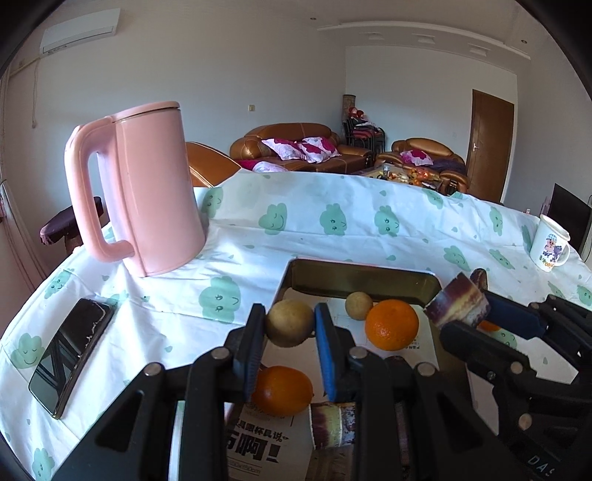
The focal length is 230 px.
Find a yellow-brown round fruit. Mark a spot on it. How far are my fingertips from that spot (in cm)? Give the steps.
Where the fingertips would meet: at (289, 312), depth ≈ 13.1 cm
Yellow-brown round fruit: at (291, 319), depth ≈ 10.5 cm
Ahead = object depth − fingertip depth = 10.5 − 13.1 = -2.6 cm
Right of the fingertips ≈ 0.1 cm
Down from the fingertips ≈ -0.3 cm
Straight-line distance = √(ahead² + right² + down²) = √((-2.6)² + 0.1² + (-0.3)²) = 2.6 cm
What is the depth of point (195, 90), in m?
1.770
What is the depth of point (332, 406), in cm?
10.9
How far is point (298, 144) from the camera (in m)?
2.492
